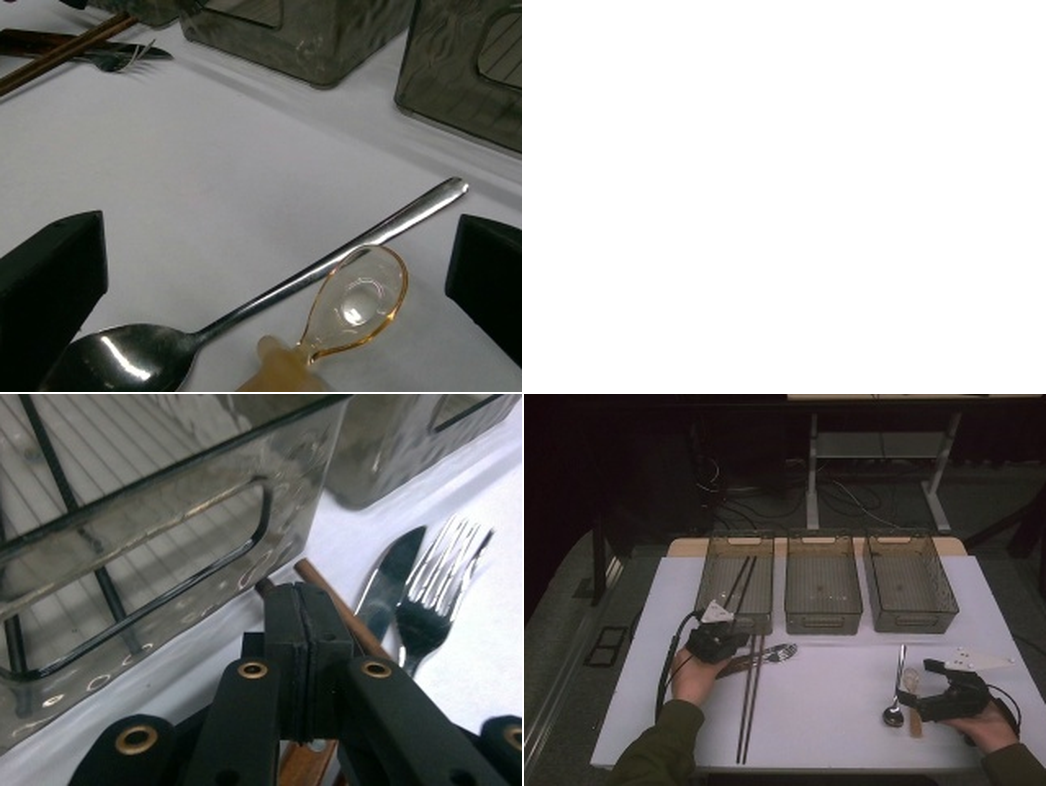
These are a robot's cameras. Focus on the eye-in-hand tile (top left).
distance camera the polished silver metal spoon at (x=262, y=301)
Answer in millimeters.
140 millimeters.
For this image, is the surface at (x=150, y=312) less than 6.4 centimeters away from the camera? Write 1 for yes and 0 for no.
0
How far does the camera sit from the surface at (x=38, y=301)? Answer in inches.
2.5 inches.
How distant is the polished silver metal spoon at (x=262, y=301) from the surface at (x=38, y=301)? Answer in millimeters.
90 millimeters.
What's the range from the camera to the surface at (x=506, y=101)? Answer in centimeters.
16.3 centimeters.
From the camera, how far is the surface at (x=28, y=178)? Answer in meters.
0.204 meters.
